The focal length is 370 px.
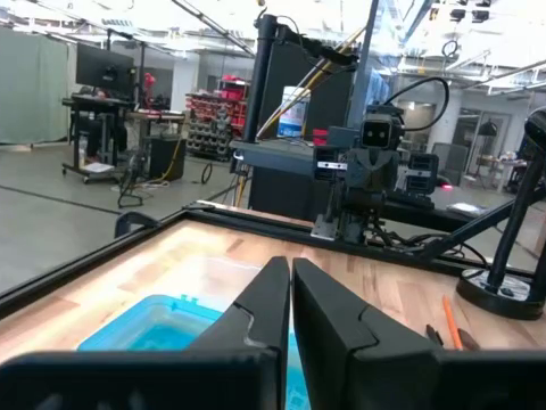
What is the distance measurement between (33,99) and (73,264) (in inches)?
144.20

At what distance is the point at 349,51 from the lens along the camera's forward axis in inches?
35.33

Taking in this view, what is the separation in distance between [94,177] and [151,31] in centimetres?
184.1

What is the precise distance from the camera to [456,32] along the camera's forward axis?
3.221 m

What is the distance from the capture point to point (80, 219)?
87.31 inches

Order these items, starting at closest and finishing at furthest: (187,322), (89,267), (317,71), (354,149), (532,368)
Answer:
(532,368), (187,322), (89,267), (354,149), (317,71)

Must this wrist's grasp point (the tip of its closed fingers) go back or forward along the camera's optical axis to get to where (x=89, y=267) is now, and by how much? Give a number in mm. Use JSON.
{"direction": "forward", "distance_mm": 340}

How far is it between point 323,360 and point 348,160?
511 millimetres

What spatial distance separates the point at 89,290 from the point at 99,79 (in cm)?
306.4

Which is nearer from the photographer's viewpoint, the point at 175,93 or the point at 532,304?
the point at 532,304

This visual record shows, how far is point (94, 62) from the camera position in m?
2.943

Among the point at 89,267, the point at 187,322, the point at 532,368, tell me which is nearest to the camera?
the point at 532,368

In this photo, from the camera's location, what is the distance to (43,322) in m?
0.340

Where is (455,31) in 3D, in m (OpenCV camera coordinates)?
(1.565, -1.492, 3.224)

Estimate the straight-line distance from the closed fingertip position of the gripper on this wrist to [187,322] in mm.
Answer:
290

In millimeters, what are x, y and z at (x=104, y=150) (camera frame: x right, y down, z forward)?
(-1391, -444, 2962)

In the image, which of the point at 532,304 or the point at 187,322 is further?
the point at 532,304

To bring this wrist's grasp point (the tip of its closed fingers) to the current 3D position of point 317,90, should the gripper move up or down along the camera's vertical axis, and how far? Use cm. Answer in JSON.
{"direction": "up", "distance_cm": 33.8}

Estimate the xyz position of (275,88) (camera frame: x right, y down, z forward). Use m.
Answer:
(0.006, -0.312, 0.989)

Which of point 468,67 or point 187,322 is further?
point 468,67

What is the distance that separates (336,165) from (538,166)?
10.17 inches

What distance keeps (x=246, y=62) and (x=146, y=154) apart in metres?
1.714

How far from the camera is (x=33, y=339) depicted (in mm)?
317

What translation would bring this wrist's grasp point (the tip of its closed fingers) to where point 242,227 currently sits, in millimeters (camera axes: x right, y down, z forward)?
(-59, 19, 531)

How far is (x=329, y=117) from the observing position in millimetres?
1049

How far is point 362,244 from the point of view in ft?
2.064

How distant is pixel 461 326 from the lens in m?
0.437
